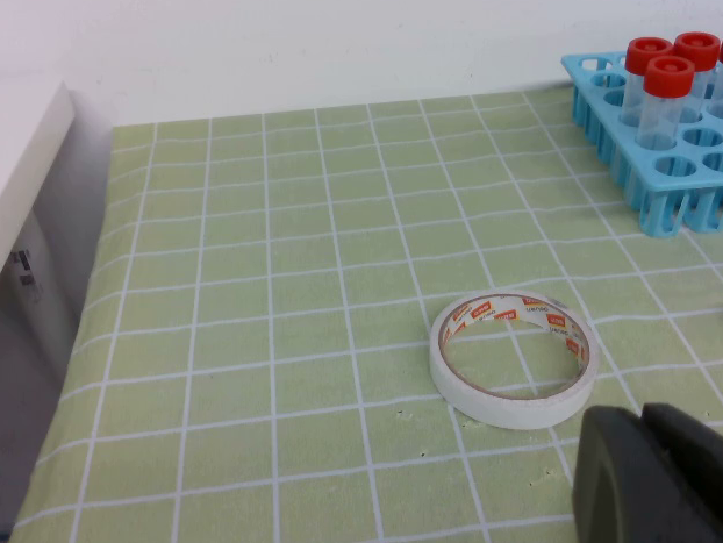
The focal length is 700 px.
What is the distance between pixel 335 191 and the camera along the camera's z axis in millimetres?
602

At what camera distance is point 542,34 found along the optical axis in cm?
70.2

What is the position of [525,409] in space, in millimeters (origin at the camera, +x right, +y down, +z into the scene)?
(89, 75, 385)

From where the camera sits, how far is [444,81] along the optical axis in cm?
72.3

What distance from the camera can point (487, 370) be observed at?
43.1cm

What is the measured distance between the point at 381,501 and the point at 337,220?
261 millimetres

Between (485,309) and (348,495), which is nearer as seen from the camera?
(348,495)

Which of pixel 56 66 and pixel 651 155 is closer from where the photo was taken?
pixel 651 155

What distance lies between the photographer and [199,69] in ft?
2.250

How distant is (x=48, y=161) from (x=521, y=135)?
0.420 meters

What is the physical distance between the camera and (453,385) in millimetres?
401

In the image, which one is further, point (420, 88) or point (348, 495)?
point (420, 88)

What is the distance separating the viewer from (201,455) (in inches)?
15.39

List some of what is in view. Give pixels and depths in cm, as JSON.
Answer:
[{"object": "white box", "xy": [18, 166], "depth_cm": 54.3}]

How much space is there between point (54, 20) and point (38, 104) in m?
0.081

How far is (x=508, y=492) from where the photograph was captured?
1.196ft

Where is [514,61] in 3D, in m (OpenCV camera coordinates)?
(0.154, -0.212, 0.717)

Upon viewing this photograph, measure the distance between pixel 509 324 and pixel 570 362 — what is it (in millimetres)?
46
